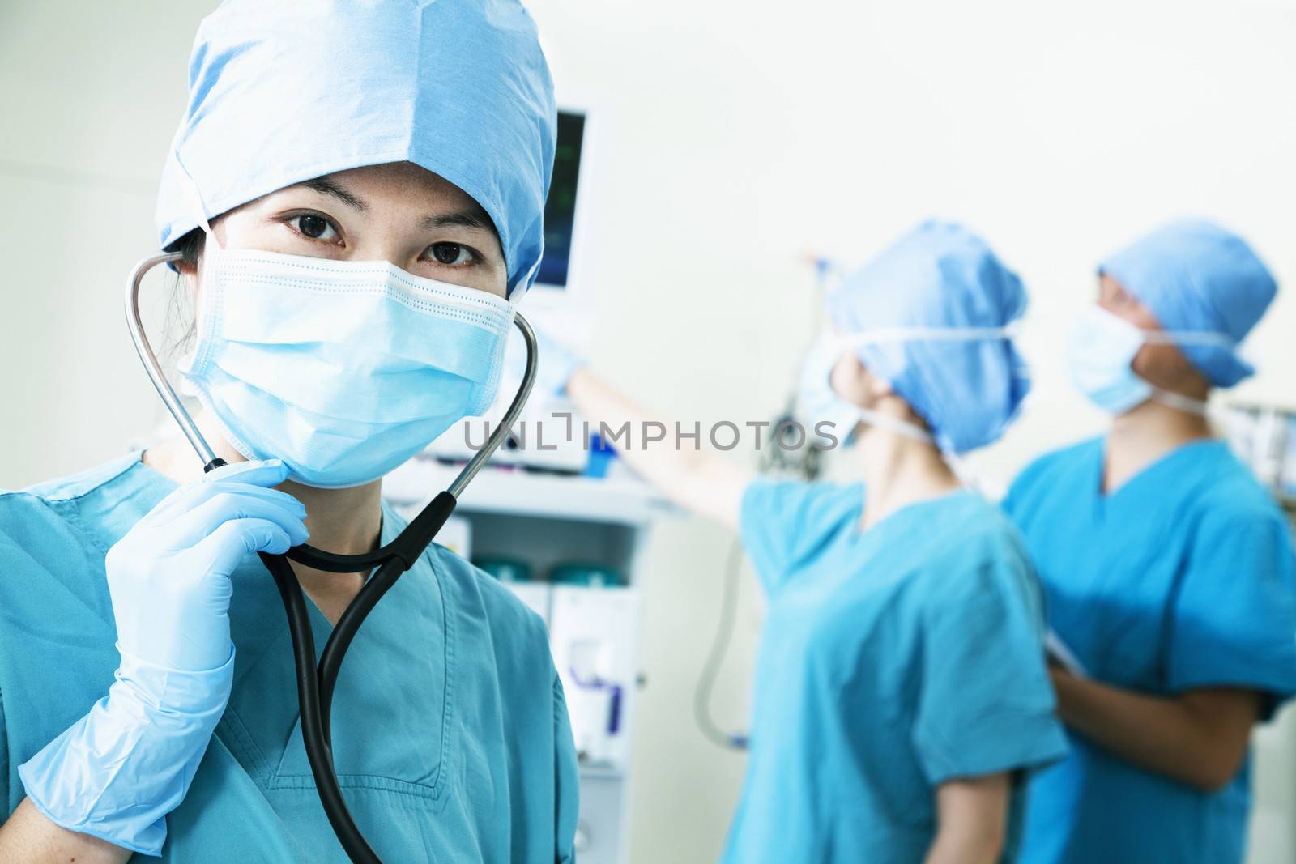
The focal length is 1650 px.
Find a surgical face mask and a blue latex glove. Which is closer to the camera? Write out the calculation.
Surgical face mask: pixel (338, 360), depth ≈ 82.9 cm
Blue latex glove: pixel (162, 658), depth ≈ 75.3 cm
Comparison: 75.3 < 82.9
Closer: blue latex glove
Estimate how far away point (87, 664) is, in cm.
78.0
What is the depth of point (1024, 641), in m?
1.217
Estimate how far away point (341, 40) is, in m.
0.831
